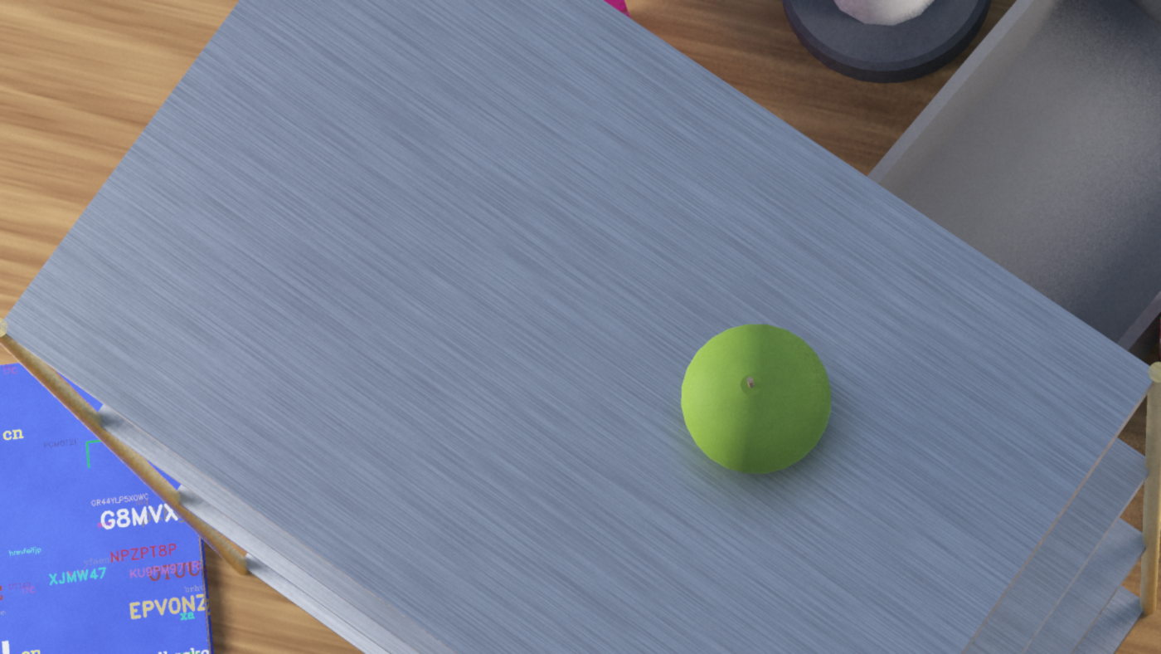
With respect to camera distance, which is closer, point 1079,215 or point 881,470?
point 881,470

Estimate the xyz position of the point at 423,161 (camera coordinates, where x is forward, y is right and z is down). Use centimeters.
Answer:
(220.6, -6.9, -7.3)

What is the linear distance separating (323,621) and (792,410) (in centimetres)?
75.2

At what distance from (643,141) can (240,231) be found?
7.19 inches

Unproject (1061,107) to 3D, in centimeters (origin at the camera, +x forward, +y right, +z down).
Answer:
(284.1, 27.3, -12.5)

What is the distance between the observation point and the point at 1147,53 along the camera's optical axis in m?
2.842

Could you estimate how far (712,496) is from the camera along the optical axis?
2.160 m

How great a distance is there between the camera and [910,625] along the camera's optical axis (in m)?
2.140

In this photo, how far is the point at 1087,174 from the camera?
2831 millimetres

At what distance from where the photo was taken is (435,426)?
2.180m

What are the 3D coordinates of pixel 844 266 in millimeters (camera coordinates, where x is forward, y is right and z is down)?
(2176, 115, -26)

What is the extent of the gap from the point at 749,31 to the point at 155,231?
731mm

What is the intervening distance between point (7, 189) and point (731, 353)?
0.882 meters

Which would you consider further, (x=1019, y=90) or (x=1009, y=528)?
(x=1019, y=90)

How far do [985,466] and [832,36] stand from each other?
0.717 m

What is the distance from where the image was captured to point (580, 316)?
218.3 cm

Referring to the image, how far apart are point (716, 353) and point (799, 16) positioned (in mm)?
742

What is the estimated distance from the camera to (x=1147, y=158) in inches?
111.40

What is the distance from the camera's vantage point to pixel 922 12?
2.827 metres

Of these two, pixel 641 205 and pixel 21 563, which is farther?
pixel 21 563

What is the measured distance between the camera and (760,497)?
215.8cm
